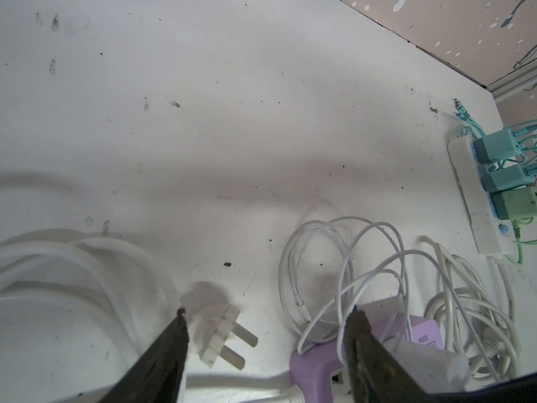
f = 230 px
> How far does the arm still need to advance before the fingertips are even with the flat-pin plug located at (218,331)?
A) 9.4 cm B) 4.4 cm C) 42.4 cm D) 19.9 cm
B
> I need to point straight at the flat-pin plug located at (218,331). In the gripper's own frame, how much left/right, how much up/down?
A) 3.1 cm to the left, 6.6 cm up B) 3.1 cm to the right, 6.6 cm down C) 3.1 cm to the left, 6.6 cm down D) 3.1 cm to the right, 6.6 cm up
C
